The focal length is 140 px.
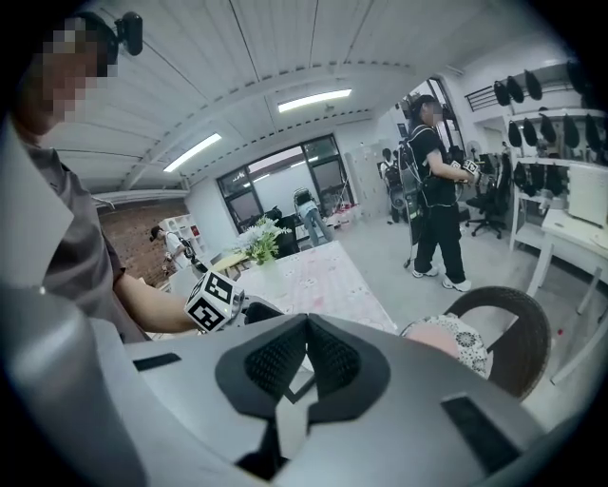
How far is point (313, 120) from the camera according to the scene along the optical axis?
2963 millimetres

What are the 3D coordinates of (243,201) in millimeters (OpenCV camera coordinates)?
(-1855, -1270, 3901)

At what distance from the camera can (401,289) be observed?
54.57 inches

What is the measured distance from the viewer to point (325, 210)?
4.049 meters

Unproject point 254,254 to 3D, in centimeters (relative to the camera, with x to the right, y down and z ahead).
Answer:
(-18.0, 3.4, 47.0)

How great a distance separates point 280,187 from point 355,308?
3983 mm

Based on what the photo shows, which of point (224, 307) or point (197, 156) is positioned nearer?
point (224, 307)

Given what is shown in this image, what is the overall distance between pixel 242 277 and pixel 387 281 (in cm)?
158.1

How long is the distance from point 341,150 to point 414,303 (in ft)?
12.568

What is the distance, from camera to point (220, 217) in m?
3.731

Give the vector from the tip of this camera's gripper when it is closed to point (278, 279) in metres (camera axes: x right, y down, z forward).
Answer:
(-0.109, 0.089, 0.465)

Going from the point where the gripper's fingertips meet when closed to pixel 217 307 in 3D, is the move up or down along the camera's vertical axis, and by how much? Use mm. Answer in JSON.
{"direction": "down", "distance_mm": 45}

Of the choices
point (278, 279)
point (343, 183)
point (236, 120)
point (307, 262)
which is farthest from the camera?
point (343, 183)

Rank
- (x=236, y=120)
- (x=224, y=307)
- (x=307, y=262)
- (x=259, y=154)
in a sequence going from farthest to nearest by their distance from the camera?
(x=259, y=154), (x=236, y=120), (x=307, y=262), (x=224, y=307)

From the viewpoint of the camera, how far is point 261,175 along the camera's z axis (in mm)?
3695

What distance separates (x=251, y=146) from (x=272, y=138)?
59.6cm

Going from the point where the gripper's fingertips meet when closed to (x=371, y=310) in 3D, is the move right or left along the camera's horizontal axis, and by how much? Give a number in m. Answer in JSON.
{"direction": "right", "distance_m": 0.188}

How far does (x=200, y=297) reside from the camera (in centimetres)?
18.7

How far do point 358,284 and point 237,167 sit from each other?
4.345 m

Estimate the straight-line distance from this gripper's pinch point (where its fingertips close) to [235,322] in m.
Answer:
0.178

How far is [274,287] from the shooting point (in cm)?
58.2

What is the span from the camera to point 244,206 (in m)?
3.959

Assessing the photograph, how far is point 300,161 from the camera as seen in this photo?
143.07 inches

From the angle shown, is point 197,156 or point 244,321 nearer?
point 244,321

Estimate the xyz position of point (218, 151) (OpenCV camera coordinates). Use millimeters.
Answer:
(-2131, -2223, 2756)

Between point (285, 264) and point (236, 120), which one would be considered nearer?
point (285, 264)

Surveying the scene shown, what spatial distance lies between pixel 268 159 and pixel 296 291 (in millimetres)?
4055
